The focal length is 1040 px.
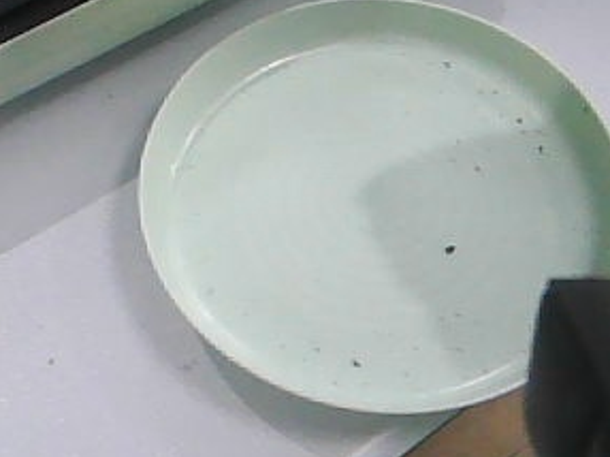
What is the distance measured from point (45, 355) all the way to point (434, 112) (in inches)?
7.18

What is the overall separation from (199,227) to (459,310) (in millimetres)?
102

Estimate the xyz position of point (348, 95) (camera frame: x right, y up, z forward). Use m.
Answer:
(0.019, 0.056, 0.439)

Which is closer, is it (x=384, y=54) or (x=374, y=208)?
(x=374, y=208)

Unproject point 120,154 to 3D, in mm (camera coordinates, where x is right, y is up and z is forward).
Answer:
(-76, 30, 426)

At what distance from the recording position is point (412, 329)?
38.4cm

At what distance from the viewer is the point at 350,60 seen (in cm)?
44.8

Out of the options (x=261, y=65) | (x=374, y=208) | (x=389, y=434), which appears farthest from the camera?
(x=261, y=65)

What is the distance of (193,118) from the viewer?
0.423 metres

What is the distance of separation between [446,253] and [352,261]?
0.036 meters

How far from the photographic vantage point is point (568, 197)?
41.4cm

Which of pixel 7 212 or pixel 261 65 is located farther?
pixel 261 65

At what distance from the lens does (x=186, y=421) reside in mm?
372

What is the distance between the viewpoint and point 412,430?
37.3cm

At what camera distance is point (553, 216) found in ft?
1.344

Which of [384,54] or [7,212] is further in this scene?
[384,54]

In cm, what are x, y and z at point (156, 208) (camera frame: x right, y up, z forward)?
(-5.6, 0.8, 39.8)

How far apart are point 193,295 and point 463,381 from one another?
0.329ft

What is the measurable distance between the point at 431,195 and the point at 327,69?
0.074 meters

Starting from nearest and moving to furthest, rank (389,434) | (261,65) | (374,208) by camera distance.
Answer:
(389,434) < (374,208) < (261,65)

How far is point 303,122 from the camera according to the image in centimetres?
43.1

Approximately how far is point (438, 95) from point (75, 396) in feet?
0.622

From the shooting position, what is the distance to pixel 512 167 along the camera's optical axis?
1.384 feet
